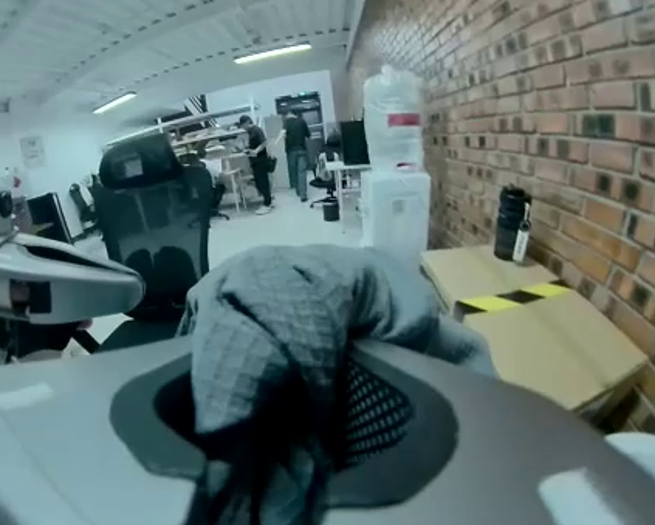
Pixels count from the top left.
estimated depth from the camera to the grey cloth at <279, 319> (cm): 8.3
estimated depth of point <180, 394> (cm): 6.8
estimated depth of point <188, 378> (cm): 7.0
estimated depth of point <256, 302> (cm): 8.3
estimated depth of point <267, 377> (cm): 7.7
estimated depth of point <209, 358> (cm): 7.1
